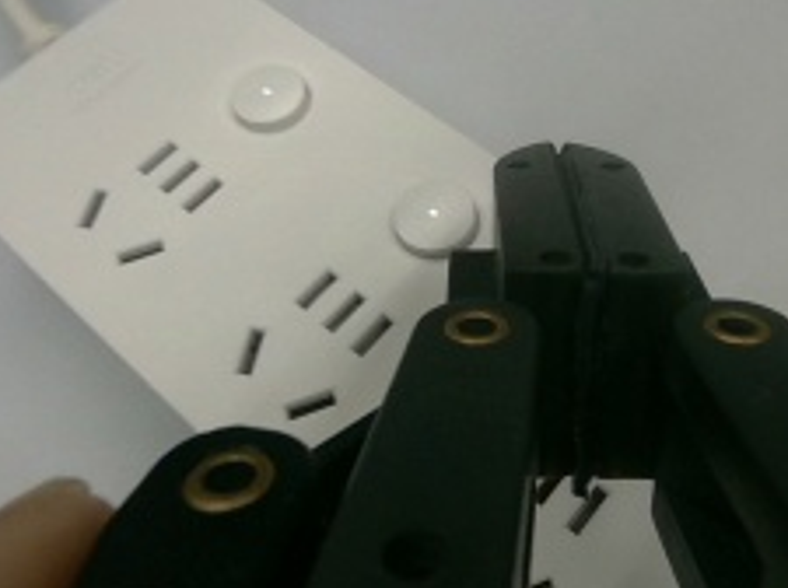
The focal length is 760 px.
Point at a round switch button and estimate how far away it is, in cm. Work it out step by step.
Pixel: (439, 215)
Opposite edges: (398, 241), (470, 198)
Size in pixels = √((470 - 398)² + (241 - 198)²) = 84 px
Real size ≈ 1.5 cm
Distance from the camera = focal length · real size / size in pixels = 760 · 1.5 / 84 = 13.6 cm
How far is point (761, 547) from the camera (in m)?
0.060
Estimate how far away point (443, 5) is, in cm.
20.0
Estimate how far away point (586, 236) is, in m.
0.093
